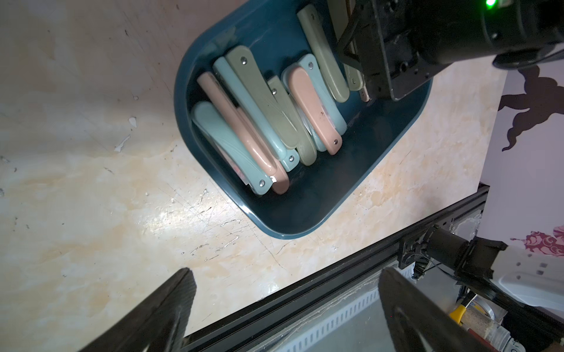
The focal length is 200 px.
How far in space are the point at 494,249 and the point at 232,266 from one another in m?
0.449

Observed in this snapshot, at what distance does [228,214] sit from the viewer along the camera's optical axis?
20.7 cm

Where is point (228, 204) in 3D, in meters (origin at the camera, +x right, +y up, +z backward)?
(-0.056, -0.032, -0.205)

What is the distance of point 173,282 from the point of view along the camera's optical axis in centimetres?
8.8

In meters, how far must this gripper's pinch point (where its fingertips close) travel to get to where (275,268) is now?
0.175

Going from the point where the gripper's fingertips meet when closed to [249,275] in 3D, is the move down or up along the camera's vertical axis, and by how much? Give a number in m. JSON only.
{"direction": "down", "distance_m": 0.068}

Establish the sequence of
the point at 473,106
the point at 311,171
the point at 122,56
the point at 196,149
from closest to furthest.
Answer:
1. the point at 196,149
2. the point at 122,56
3. the point at 311,171
4. the point at 473,106

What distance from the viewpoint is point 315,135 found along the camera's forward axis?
218 millimetres

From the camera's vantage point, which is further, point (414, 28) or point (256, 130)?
point (256, 130)

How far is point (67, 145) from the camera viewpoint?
13.7cm

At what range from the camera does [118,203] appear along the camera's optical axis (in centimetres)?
15.9

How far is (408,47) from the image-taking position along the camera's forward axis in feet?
0.394

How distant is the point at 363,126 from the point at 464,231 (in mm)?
557

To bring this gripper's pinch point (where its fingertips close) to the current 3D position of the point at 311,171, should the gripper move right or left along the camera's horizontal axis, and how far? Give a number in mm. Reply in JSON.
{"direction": "right", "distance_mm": 32}

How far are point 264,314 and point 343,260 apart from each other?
14.7cm

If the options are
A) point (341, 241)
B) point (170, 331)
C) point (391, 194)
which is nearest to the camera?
point (170, 331)

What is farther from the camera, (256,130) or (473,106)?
(473,106)

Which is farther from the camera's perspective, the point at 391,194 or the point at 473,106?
the point at 473,106

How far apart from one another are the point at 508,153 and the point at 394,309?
2.475 ft

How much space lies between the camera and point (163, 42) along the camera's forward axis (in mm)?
149

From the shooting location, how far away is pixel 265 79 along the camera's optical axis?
172 millimetres

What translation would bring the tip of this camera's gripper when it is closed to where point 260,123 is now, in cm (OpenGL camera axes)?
(-1.9, 8.8, -7.1)

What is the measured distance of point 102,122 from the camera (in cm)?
14.3

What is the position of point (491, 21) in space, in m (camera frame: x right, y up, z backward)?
(0.097, 0.065, -0.091)

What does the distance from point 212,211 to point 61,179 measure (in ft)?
0.359

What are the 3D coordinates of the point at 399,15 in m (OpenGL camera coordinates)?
(0.066, 0.083, -0.112)

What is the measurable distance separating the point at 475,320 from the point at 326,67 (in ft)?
3.068
